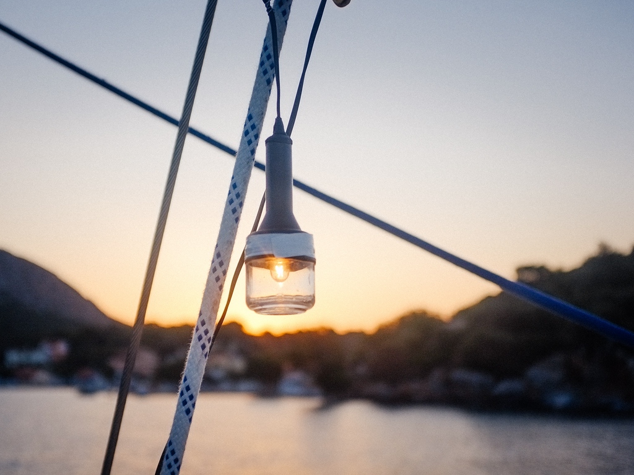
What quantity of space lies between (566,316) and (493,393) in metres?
77.3

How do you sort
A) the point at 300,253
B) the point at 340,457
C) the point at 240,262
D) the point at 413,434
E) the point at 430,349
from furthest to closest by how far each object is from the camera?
the point at 430,349 > the point at 413,434 > the point at 340,457 > the point at 240,262 > the point at 300,253

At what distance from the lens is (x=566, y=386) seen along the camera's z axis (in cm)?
6660

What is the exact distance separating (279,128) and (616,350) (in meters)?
65.1

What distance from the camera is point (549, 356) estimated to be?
216 ft

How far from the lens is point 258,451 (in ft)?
177

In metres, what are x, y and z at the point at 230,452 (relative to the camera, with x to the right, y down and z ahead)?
(-7.75, 19.10, 53.88)

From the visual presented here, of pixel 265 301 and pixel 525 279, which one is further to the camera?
pixel 525 279

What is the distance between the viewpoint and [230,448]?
56271 mm

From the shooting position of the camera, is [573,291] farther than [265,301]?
Yes

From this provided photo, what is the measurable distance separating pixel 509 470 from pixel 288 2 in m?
45.8

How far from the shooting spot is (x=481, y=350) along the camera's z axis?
70618 mm

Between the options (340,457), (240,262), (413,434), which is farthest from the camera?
(413,434)

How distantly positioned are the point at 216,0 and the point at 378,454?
53.0m

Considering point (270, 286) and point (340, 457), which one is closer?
point (270, 286)

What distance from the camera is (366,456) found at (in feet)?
164

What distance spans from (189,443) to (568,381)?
130ft

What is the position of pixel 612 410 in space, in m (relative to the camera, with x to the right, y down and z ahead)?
(28.61, 16.85, 60.90)

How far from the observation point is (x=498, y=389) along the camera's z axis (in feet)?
238

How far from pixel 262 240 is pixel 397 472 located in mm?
45836

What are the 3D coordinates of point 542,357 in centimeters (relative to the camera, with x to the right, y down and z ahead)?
(2411, 1294, 6703)

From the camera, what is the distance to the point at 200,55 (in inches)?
53.4

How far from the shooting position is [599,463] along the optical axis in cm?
4203
